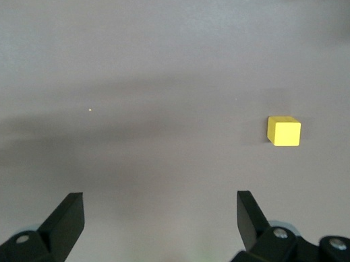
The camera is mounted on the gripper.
measured fingertip distance to the block located at column 284, row 131 - 16.2 in
